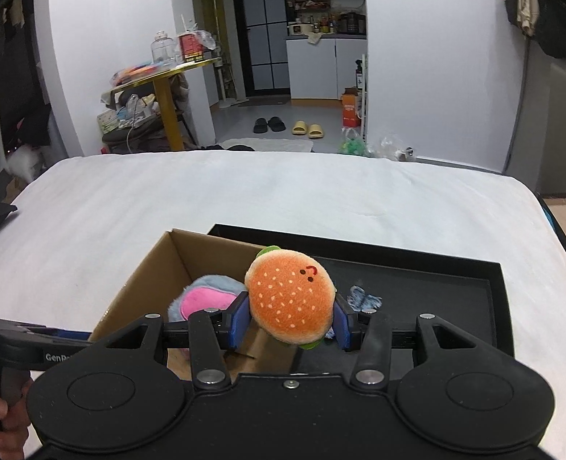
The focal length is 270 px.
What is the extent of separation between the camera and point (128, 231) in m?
0.484

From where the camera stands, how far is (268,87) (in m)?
3.044

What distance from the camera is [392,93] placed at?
1.243 m

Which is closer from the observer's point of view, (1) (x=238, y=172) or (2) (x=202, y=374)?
(2) (x=202, y=374)

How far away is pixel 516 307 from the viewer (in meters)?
0.251

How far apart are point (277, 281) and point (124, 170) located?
817 millimetres

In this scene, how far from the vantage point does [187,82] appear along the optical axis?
149.3 cm

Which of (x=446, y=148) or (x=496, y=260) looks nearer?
(x=496, y=260)

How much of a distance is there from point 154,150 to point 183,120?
376 millimetres

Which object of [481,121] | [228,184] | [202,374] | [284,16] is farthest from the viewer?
[284,16]

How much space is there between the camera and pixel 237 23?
251.2 cm

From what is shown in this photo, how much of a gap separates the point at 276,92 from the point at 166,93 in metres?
2.295

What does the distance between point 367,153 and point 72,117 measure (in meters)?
1.791

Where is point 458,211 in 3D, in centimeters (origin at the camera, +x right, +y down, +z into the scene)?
(32.5, -3.5, 42.7)

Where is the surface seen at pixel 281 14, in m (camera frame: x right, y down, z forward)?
(-0.035, -2.452, 2.356)

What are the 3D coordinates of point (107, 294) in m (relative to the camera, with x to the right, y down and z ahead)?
(-0.282, 0.103, 0.357)

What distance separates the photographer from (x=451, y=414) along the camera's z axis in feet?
0.121

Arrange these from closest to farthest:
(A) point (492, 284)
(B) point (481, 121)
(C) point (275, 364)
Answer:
(C) point (275, 364)
(A) point (492, 284)
(B) point (481, 121)

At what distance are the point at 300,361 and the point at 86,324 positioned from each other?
1.058 ft

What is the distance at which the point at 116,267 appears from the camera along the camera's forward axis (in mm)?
406

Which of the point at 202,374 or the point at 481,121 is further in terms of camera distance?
the point at 481,121

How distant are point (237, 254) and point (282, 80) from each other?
127.02 inches

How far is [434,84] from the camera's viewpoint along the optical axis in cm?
112.5
